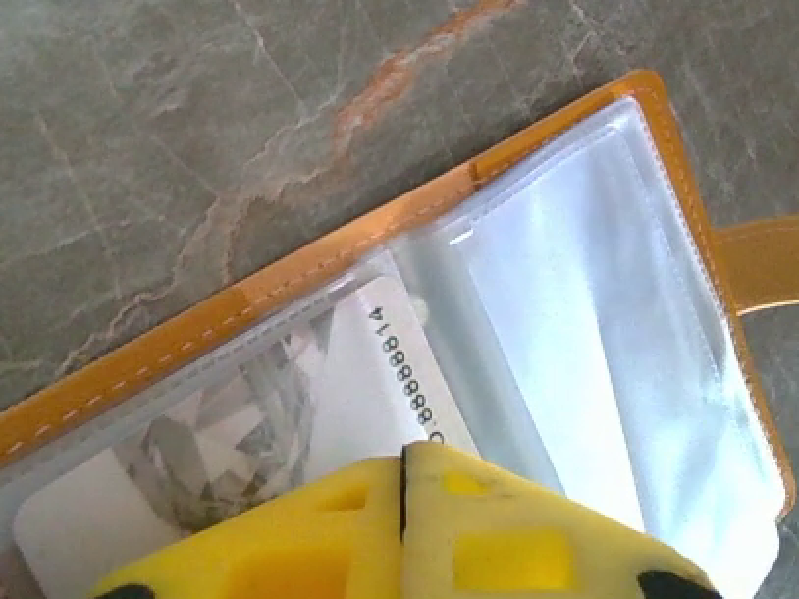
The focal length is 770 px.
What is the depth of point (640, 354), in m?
0.143
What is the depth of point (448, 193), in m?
0.125
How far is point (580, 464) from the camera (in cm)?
12.9
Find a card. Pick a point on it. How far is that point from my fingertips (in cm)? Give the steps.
Where the fingertips would meet: pixel (416, 488), depth ≈ 9.4 cm
Card: pixel (348, 387), depth ≈ 9.9 cm
Ahead = object depth - fingertip depth = 9.9 - 9.4 = 0.5 cm
Right of the fingertips ≈ -0.9 cm
Down from the fingertips ≈ -1.1 cm
Total distance = √(ahead² + right² + down²) = √(0.5² + (-0.9)² + (-1.1)²) = 1.5 cm
